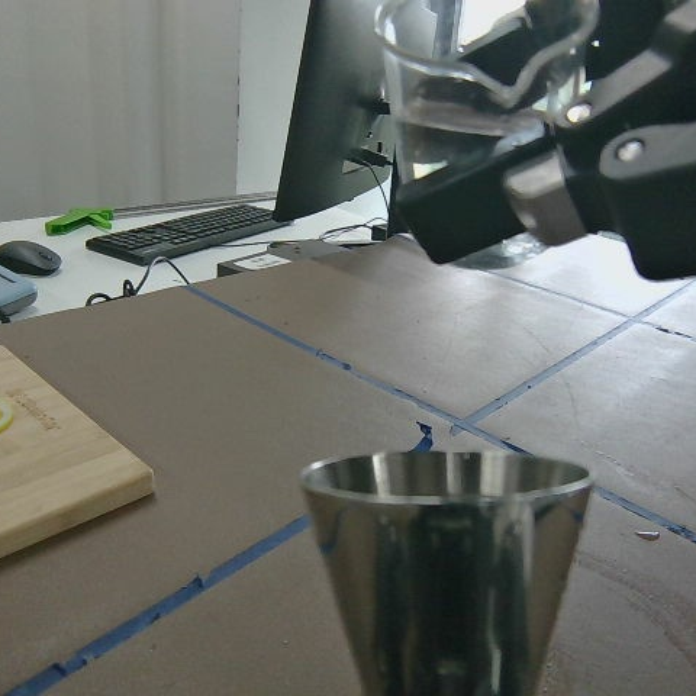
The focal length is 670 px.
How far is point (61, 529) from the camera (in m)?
0.396
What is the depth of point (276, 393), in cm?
58.1
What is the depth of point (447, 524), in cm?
9.0
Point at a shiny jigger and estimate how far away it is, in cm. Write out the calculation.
Location: (447, 550)
Opposite edges: (329, 574), (566, 574)
Size in pixels = 566 - 329 = 237 px
True size: about 3.5 cm
Depth = focal length * true size / size in pixels = 670 * 3.5 / 237 = 9.9 cm
